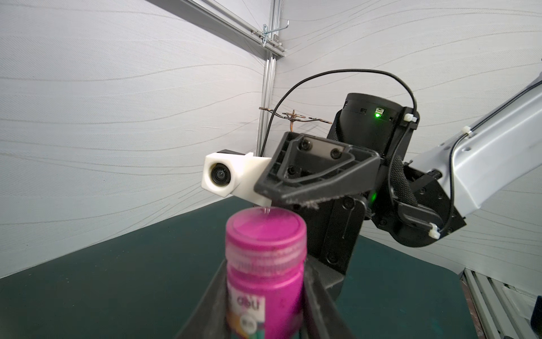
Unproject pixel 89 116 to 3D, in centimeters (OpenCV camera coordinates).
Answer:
(-36.9, -9.2, 39.2)

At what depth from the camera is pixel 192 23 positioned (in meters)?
0.517

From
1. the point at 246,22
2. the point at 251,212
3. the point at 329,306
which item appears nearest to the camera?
the point at 329,306

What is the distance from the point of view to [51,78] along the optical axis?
0.340 meters

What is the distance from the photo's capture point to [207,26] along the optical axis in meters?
0.555

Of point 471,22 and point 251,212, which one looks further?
point 471,22

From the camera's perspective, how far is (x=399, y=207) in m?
0.165

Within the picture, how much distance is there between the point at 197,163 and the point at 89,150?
0.882 ft

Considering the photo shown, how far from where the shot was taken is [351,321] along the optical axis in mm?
339

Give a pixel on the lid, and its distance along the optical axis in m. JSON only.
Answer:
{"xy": [266, 228], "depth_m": 0.080}

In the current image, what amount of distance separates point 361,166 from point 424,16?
0.648 meters

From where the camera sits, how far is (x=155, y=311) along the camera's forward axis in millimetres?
315

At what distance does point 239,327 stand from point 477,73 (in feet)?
2.317

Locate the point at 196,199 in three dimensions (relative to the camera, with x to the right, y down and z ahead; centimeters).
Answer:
(-24.5, 11.6, 65.3)

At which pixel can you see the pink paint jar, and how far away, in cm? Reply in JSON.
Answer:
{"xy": [264, 295], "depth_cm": 6.9}

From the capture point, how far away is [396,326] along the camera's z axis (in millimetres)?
340

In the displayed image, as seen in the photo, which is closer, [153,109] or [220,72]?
[153,109]

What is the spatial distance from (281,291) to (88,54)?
52.5cm

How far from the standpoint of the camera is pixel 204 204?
2.237ft
